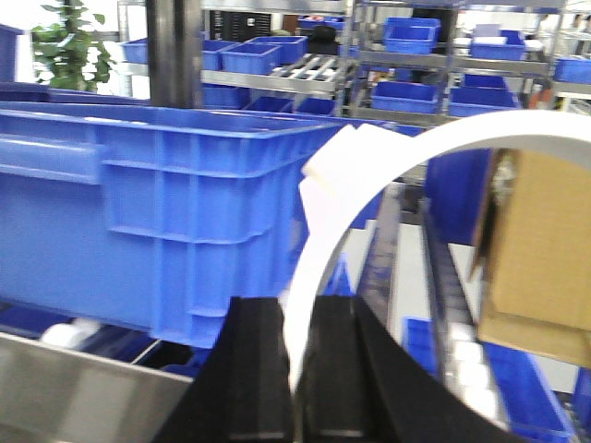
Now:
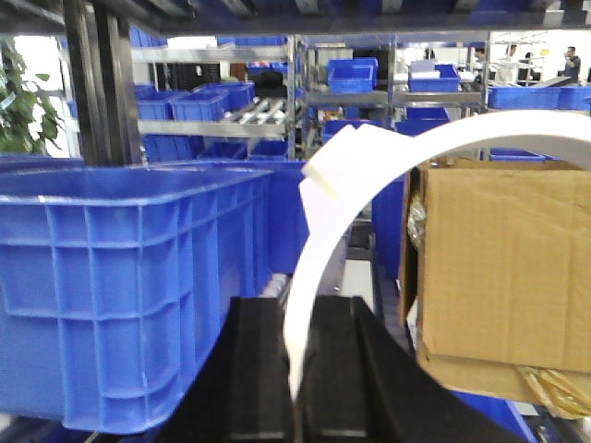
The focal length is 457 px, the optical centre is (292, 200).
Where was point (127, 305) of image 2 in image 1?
[221, 232]
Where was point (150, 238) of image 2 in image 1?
[247, 171]
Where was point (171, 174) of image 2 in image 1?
[241, 119]
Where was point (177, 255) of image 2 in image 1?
[265, 191]
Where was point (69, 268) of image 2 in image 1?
[171, 192]
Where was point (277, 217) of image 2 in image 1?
hidden
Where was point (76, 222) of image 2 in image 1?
[181, 150]
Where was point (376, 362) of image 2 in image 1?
on the gripper
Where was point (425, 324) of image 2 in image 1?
[496, 283]
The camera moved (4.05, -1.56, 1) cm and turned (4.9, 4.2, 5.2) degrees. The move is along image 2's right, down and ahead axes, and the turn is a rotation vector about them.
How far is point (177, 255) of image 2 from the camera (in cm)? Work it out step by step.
In image 1: (265, 191)
Lens distortion: small
Without the rotation = (265, 191) rotated by (-4.9, -4.2, -5.2) degrees = (232, 234)
Parallax in x = 232 − 177 = 55 px
Pixels from centre = 232 − 292 = -60 px
Depth = (focal length × move right − pixels from centre × move ahead) ÷ parallax = (457 × 4.05 − (-60) × 1) ÷ 55 = (1850.85 − (-60)) ÷ 55 = 1910.85 ÷ 55 = 34.7 cm
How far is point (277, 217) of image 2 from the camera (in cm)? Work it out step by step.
In image 1: hidden, so can't triangulate
Depth by eye ≈ 71.9 cm
